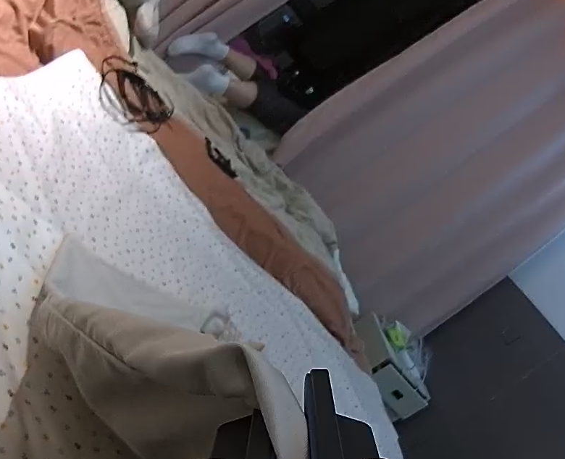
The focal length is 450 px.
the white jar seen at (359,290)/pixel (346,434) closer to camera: not visible
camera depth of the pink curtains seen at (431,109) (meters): 1.8
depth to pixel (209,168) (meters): 1.1
